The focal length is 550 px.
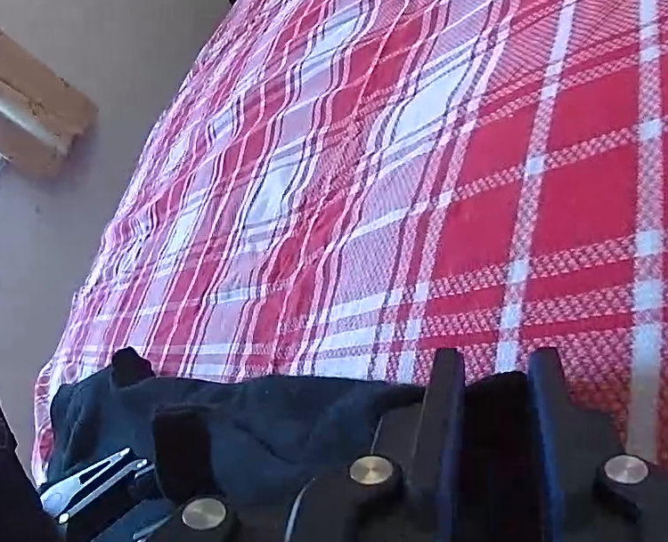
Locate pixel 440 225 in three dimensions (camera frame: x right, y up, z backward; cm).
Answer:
(3.8, 1.6, -19.4)

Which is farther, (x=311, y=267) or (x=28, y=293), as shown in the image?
(x=28, y=293)

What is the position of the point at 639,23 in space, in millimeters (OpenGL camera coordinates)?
(107, 91, -163)

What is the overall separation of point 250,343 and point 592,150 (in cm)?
22.7

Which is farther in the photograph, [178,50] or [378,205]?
[178,50]

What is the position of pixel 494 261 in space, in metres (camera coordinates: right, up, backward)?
(0.048, 0.003, -0.161)

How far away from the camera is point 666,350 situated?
0.342 ft

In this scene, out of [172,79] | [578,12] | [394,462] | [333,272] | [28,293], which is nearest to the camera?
[394,462]

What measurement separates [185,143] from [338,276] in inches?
20.01

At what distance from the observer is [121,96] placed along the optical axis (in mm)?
1729

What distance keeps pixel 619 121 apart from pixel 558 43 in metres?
0.074

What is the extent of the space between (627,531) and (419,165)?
19.2 centimetres

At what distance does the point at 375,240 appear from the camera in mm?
229

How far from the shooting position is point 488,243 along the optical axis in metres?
0.167

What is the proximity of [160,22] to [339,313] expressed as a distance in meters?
1.988

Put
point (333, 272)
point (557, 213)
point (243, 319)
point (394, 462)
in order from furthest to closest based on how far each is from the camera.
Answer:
point (243, 319) > point (333, 272) > point (557, 213) > point (394, 462)

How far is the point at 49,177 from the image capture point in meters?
1.522

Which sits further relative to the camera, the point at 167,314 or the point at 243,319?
the point at 167,314

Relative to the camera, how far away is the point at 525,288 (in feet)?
0.478

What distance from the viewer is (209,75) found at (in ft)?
2.667

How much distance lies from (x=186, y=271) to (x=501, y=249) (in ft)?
1.150

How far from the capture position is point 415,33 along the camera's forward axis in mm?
347

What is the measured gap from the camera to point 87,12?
166.0cm
